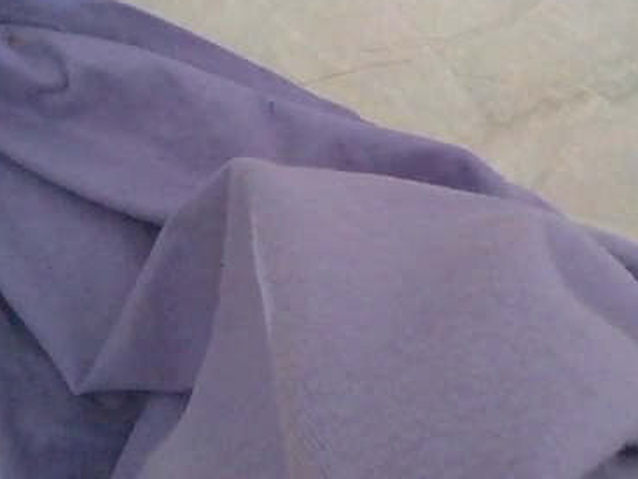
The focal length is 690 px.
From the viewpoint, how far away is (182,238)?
19.8 centimetres

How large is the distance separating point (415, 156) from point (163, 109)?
8.8 cm

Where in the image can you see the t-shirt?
(465, 394)

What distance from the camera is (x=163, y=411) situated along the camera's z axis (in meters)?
0.21

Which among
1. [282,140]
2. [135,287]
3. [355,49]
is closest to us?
[135,287]

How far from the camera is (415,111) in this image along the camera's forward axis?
0.27m

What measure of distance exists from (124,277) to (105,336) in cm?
1.9

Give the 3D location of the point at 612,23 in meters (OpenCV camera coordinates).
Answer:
(0.135, -0.099, 0.311)

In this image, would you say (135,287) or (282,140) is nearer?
(135,287)

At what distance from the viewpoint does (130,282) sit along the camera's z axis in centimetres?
21.5

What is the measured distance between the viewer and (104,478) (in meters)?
0.21

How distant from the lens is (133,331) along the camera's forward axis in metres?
0.20

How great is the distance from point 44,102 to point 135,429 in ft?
0.35

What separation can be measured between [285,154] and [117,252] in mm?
64

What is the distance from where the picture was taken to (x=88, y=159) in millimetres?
218

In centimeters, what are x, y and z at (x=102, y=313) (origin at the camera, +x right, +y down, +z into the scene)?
(-6.6, 2.3, 21.2)

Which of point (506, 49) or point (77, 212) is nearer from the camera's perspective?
point (77, 212)

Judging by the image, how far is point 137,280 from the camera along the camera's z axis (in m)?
0.20
